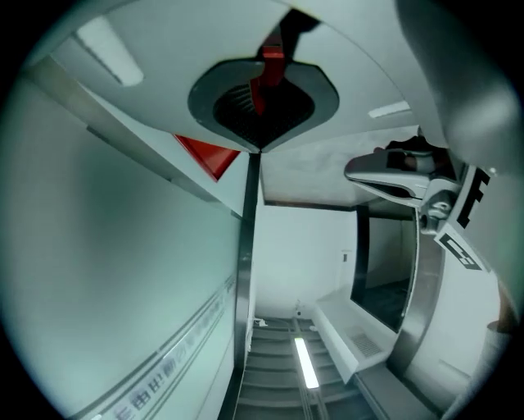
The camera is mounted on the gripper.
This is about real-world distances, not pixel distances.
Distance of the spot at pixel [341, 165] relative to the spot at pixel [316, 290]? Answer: 3.2 m
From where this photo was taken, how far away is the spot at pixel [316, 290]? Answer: 2.9 m
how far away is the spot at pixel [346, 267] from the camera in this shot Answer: 3.0 m
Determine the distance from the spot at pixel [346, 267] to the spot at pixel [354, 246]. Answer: 0.6 m
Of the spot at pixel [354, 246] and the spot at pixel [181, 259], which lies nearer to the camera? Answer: the spot at pixel [181, 259]
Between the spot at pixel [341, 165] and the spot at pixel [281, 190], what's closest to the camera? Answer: the spot at pixel [341, 165]
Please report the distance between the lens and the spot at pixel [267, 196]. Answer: 2.8 m
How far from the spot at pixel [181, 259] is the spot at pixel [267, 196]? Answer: 2.6 m
